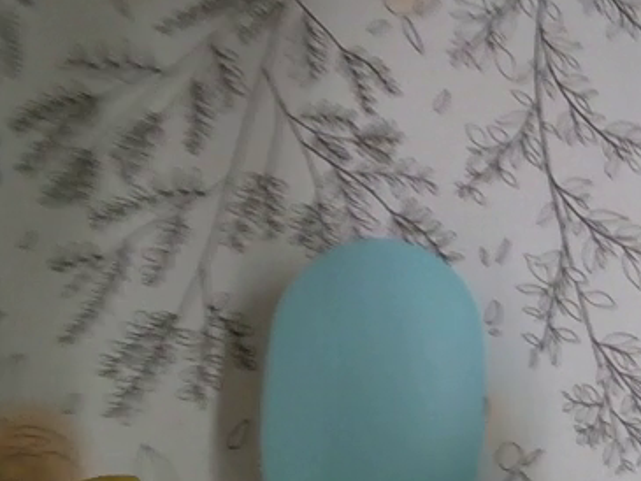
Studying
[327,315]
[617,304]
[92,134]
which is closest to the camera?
[327,315]

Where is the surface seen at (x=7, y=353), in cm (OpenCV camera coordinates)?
(-6.7, 2.5, 15.8)

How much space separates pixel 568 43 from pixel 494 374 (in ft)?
0.263

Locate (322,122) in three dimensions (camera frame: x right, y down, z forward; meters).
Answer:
(0.001, -0.027, 0.160)

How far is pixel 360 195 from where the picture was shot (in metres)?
0.156

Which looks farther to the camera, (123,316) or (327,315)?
(123,316)

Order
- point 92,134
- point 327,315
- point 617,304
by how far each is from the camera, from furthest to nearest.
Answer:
point 92,134, point 617,304, point 327,315

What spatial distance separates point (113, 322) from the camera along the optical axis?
0.157 meters

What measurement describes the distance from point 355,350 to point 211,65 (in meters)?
0.081

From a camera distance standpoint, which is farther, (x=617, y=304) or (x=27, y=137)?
(x=27, y=137)

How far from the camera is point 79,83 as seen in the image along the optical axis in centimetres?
16.8

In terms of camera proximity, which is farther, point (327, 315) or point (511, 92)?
point (511, 92)

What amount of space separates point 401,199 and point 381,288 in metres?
0.036

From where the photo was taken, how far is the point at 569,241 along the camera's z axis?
148mm

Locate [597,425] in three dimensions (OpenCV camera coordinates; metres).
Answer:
(0.060, 0.040, 0.140)

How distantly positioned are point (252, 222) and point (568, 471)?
0.088 metres

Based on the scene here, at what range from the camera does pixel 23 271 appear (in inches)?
6.35

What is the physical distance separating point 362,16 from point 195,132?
0.157ft

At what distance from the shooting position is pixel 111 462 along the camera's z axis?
0.151 metres

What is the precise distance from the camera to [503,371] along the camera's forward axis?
14.5 cm

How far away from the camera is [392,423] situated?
11.8cm

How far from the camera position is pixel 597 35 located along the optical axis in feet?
0.513

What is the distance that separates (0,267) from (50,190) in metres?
0.020
